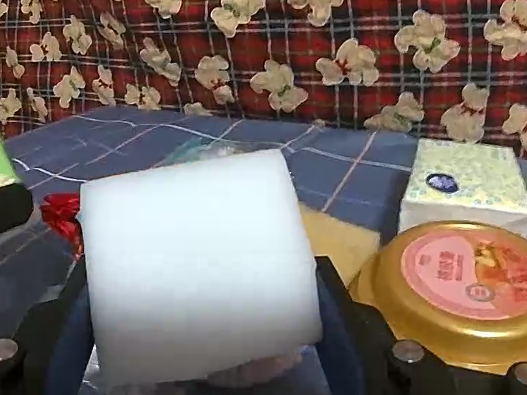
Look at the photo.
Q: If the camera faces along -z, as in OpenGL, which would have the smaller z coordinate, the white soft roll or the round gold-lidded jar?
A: The round gold-lidded jar
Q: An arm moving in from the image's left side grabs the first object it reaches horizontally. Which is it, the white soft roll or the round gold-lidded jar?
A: The white soft roll
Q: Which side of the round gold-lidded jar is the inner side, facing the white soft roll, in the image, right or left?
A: Left
